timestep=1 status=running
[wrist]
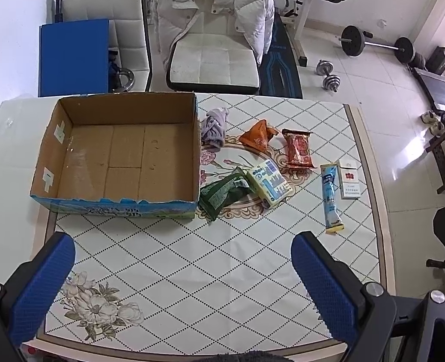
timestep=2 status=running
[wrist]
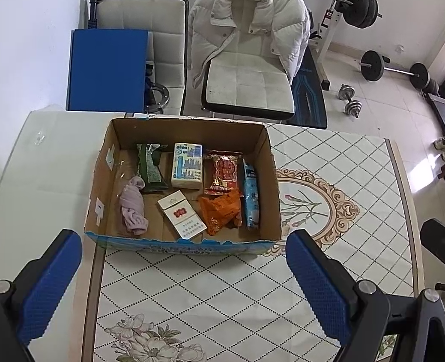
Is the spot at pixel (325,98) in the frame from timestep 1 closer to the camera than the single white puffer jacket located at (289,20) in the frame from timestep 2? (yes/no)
No.
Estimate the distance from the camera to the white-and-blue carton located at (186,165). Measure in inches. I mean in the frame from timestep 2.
21.2
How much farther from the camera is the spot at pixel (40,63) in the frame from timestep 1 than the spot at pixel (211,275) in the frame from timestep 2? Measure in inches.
10.9
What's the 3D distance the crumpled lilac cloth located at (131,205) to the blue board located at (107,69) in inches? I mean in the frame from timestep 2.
24.2
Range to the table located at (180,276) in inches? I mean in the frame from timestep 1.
19.6
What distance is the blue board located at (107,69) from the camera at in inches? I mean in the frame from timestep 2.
32.5
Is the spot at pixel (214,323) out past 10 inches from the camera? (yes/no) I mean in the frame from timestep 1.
Yes.
